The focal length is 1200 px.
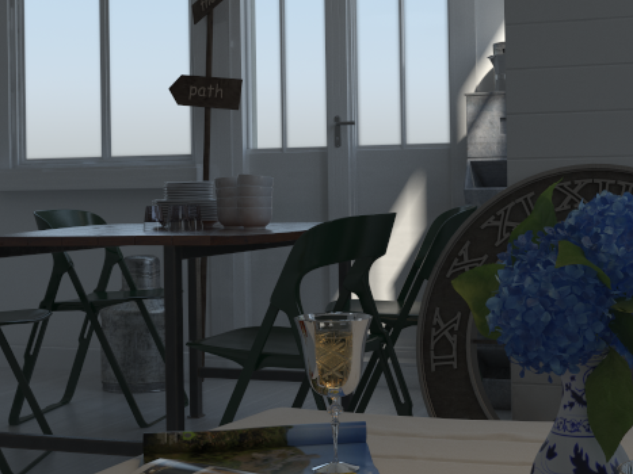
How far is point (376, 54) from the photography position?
6649mm

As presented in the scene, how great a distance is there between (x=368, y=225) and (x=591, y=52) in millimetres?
919

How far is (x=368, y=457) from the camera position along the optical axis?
1.59m

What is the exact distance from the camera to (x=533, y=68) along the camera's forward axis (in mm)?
3897

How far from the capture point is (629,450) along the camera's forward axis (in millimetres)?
1643

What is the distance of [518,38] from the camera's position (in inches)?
154

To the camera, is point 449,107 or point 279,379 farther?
point 449,107

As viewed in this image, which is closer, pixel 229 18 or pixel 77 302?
pixel 77 302

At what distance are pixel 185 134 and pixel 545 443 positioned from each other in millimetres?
6070

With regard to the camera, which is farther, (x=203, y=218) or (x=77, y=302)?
(x=77, y=302)

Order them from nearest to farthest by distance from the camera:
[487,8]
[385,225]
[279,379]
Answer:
[385,225]
[279,379]
[487,8]

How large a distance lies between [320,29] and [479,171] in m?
1.50

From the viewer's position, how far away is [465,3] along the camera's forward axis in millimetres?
6356

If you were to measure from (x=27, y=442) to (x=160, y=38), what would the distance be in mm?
3485

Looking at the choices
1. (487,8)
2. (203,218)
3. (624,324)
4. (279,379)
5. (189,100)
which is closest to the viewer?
(624,324)

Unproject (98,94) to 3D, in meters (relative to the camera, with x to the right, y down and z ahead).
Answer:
(-1.33, -0.87, 7.35)

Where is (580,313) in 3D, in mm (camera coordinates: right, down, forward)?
(246, 71, 1111)

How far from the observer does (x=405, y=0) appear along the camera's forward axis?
259 inches

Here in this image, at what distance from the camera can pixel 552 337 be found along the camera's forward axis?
1.12m

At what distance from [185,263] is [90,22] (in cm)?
161

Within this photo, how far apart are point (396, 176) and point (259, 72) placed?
3.40 ft

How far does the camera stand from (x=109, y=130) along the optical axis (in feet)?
24.1

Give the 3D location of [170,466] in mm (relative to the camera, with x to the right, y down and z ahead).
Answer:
(-165, 260, 1387)
